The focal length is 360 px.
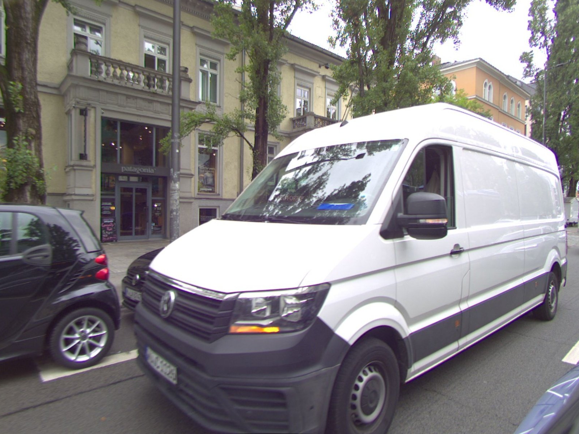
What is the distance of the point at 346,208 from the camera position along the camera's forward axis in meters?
2.58

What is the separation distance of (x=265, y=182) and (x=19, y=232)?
2351 millimetres

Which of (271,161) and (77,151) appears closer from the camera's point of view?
(271,161)

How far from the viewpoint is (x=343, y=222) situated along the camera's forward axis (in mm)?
2364

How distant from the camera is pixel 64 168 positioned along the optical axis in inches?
523

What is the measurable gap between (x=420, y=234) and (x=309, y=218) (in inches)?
30.7

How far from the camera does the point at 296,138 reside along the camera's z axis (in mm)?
4193

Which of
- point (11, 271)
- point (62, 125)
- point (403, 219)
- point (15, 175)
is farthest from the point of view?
point (62, 125)

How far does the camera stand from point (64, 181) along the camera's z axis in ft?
43.7

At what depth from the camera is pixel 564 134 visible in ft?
111

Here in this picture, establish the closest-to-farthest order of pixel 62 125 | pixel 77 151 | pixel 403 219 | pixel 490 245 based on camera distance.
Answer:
1. pixel 403 219
2. pixel 490 245
3. pixel 77 151
4. pixel 62 125

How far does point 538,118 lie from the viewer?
35.3 metres

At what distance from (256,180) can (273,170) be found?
0.23m

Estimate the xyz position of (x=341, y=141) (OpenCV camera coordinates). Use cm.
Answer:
(46, -66, 326)

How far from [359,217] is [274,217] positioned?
0.71 metres

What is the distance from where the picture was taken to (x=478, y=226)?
3.45 m

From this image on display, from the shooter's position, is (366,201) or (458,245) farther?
(458,245)

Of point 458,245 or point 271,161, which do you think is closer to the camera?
point 458,245

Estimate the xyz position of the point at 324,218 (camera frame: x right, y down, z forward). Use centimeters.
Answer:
(23, 1, 240)

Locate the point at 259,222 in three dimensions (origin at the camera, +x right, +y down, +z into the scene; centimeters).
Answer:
(-23, 4, 272)

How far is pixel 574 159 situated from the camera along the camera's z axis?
113 ft

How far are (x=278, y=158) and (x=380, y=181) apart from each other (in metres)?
1.56

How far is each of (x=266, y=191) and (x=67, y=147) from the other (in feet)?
41.4
